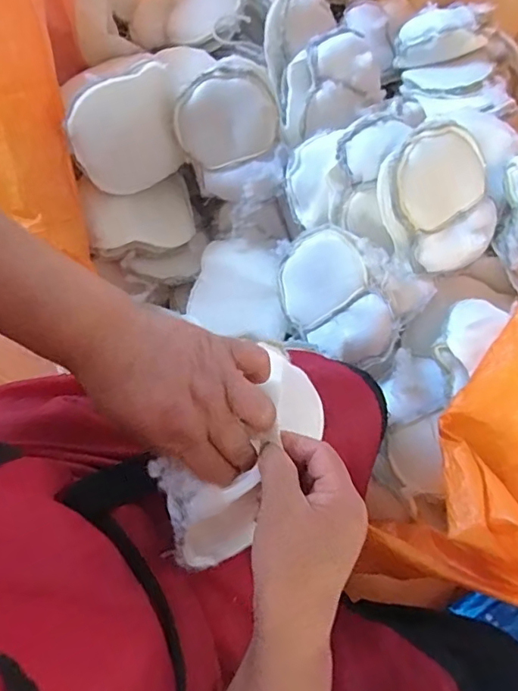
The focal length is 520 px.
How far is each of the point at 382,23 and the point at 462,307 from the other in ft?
1.737

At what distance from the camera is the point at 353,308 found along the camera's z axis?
63.8 cm

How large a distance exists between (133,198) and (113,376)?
0.463 meters

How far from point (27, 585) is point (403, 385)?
499 millimetres

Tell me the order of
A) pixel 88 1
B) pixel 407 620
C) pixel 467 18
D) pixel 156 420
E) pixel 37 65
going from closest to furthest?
pixel 156 420 < pixel 407 620 < pixel 37 65 < pixel 88 1 < pixel 467 18

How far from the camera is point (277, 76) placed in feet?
2.464

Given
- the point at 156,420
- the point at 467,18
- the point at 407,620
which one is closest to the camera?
the point at 156,420

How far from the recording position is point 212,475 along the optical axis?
345mm

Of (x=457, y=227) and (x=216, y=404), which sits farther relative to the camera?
(x=457, y=227)

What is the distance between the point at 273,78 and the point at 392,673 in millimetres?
733

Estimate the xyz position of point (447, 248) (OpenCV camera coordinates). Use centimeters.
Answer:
(22.7, -11.6, 63.1)

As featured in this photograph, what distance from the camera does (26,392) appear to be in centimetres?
46.4

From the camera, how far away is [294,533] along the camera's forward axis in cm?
30.9

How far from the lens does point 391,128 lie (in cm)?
62.1

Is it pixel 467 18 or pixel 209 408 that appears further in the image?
pixel 467 18

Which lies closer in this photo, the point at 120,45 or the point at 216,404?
the point at 216,404

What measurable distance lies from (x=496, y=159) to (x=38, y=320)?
605 mm

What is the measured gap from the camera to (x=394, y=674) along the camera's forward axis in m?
0.403

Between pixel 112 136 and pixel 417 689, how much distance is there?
0.658m

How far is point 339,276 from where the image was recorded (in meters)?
0.642

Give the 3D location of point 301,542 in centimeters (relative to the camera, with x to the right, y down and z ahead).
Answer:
(2.5, 11.5, 30.6)

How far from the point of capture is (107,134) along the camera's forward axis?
65.2 cm

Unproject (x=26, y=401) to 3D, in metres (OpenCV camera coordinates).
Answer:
(-0.202, 0.048, 0.456)
